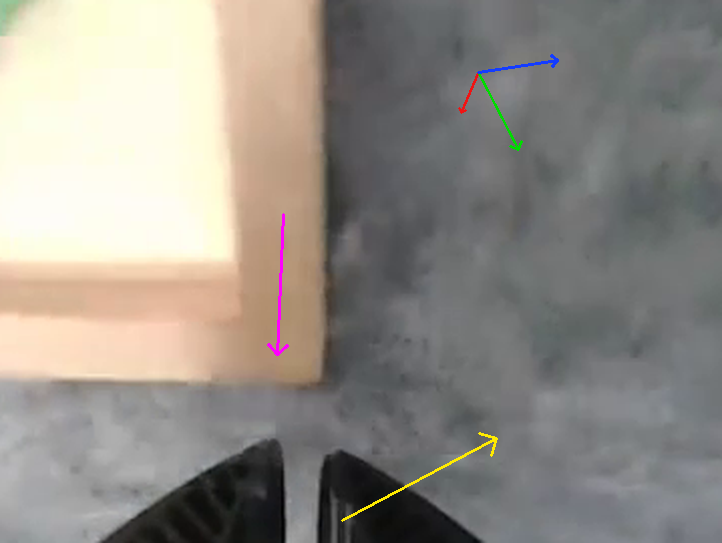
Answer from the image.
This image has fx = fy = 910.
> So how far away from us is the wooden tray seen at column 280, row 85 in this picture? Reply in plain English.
The distance from the camera to the wooden tray seen at column 280, row 85 comes out to 9.6 cm.
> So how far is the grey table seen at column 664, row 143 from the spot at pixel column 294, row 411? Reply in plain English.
The spot at pixel column 294, row 411 lies at a distance from the grey table seen at column 664, row 143 of about 5.8 cm.
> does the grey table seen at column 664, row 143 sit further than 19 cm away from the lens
No
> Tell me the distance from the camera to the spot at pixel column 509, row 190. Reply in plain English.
The camera sees the spot at pixel column 509, row 190 at a depth of 10.5 cm.
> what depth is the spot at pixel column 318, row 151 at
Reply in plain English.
The spot at pixel column 318, row 151 lies at roughly 10.0 cm from the camera.
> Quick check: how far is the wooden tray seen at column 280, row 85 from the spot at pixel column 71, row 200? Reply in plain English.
The distance separating the wooden tray seen at column 280, row 85 and the spot at pixel column 71, row 200 is roughly 2.9 cm.
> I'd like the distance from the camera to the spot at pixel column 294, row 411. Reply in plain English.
From the viewpoint of this photo, the spot at pixel column 294, row 411 is 12.3 cm away.
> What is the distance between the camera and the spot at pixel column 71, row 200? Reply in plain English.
The spot at pixel column 71, row 200 appears at a camera distance of 10.6 cm.
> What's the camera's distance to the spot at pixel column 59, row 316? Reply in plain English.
Looking through the camera, the spot at pixel column 59, row 316 is about 10.9 cm away.
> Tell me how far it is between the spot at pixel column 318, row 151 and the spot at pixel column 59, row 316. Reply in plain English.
As the crow flies, the spot at pixel column 318, row 151 to the spot at pixel column 59, row 316 is 3.8 cm.
